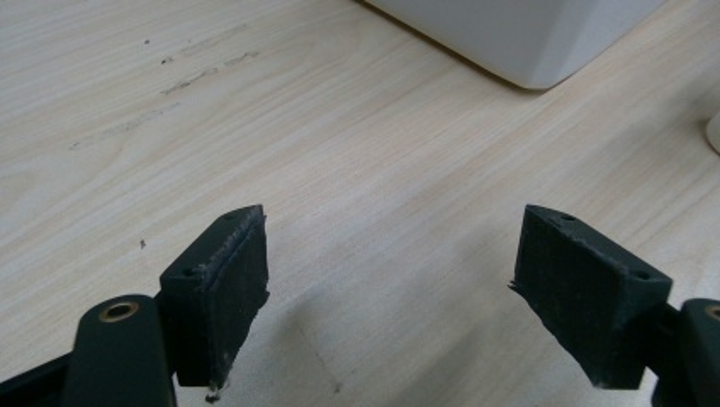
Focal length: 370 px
Operator: Which has the lower depth value, the point at [311, 309] or the point at [80, 143]?
Robot: The closer one is the point at [311, 309].
Operator: Give the depth of the point at [267, 182] relative to the camera.
Robot: It's about 144mm away.
Operator: How distant is the point at [311, 309] from the point at [267, 182]?
Robot: About 54mm.
Operator: I want to know how far the point at [309, 197] is from the camera.
Robot: 140mm from the camera.
Operator: I'd like the distance from the camera to the point at [481, 200].
Robot: Looks like 137mm.
Operator: Does the point at [33, 200] fall at a range of less than 65mm from the camera? Yes or no?
Robot: No.
